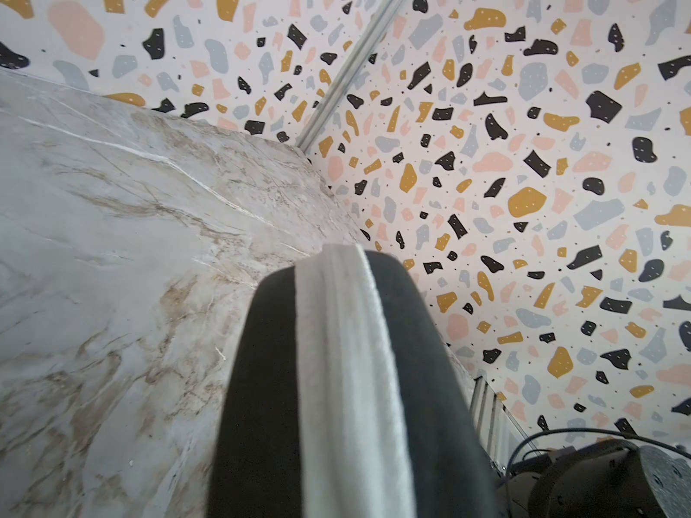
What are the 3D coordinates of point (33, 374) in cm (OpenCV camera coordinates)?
(-22.1, 7.7, 19.6)

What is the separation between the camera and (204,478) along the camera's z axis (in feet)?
0.742

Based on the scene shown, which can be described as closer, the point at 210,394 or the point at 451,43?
the point at 210,394

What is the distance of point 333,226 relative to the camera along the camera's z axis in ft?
2.123

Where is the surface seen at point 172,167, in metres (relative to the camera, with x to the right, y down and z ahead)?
(-0.251, -0.124, 0.419)

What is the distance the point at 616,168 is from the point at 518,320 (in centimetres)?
31.7

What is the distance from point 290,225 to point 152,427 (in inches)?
14.43

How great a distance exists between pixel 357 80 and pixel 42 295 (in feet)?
2.373

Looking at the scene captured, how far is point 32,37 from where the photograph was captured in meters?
0.351

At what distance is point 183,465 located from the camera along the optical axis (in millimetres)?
222

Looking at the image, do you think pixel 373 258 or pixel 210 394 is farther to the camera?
pixel 210 394

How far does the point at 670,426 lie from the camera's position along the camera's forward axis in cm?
55.4

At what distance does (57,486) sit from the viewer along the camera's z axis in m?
0.173

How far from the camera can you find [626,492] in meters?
0.180

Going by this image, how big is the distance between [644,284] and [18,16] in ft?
3.273

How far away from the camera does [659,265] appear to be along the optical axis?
537 mm

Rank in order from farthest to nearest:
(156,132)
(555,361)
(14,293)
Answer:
1. (555,361)
2. (156,132)
3. (14,293)

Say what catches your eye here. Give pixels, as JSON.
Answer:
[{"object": "black shell", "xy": [413, 381]}]
